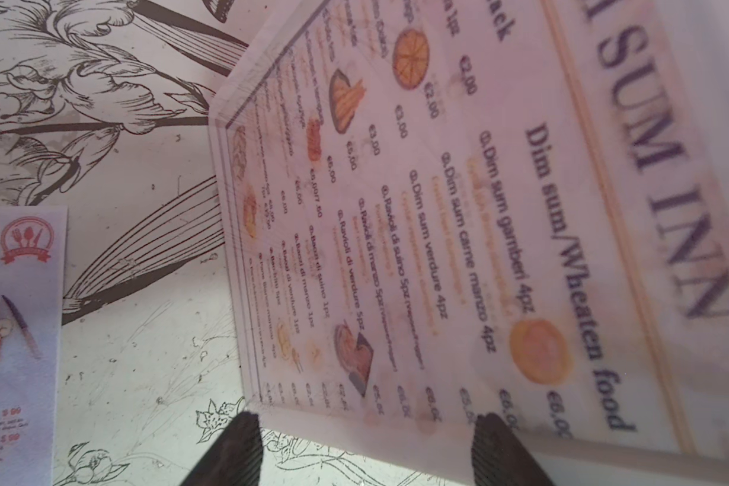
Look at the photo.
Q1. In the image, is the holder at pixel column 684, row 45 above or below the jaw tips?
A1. Above.

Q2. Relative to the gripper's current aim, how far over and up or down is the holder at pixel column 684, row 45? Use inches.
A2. Right by 2 inches, then up by 3 inches.

